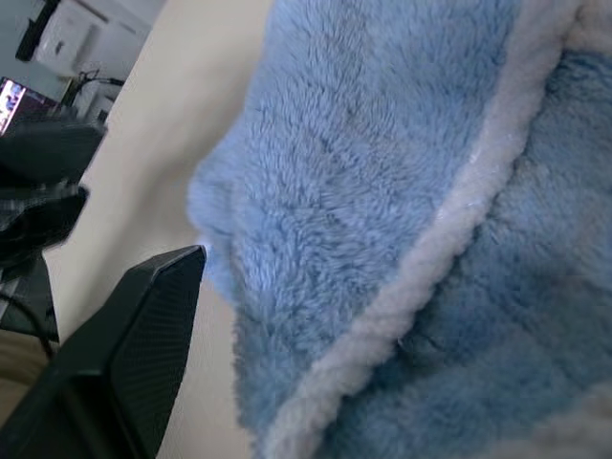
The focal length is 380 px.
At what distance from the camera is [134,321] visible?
0.207 ft

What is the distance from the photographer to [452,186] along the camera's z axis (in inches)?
2.94

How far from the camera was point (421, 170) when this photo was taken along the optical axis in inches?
3.13

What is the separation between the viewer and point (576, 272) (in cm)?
6.8

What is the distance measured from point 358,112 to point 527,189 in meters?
0.042

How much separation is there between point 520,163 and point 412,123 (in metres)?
0.024

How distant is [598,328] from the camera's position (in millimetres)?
67

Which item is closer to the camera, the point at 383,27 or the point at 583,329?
the point at 583,329

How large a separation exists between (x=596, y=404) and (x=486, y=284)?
1.01 inches

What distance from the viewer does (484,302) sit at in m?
0.072

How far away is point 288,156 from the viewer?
3.76 inches

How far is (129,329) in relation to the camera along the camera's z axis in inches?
2.43

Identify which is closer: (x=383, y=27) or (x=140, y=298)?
(x=140, y=298)

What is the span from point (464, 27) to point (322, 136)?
3.9 centimetres

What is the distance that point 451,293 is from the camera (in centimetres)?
7.3

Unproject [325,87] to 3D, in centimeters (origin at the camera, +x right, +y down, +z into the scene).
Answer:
(0.6, -3.7, 9.7)

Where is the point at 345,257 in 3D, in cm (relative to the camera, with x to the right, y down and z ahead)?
(0.9, 0.6, 7.9)

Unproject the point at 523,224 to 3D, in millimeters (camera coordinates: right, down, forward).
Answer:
(42, -1, 70)

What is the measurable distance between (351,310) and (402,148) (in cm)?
3.7

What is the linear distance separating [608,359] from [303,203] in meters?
0.065
